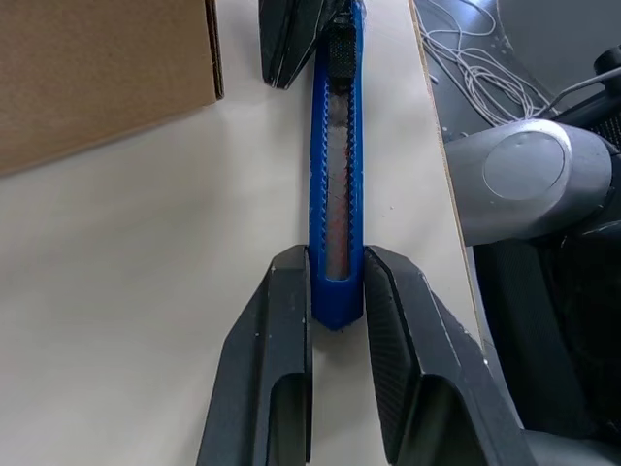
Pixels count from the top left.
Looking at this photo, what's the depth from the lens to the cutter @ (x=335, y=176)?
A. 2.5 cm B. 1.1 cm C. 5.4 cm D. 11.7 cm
D.
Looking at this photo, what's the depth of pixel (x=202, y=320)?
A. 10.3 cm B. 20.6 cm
A.
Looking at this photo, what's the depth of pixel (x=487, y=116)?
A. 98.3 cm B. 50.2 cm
A.
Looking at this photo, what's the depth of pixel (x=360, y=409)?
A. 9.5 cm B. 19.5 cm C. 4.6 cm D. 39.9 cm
A.
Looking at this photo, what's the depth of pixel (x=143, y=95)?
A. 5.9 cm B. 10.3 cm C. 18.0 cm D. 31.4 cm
B.
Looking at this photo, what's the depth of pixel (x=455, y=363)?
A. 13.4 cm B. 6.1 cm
B.
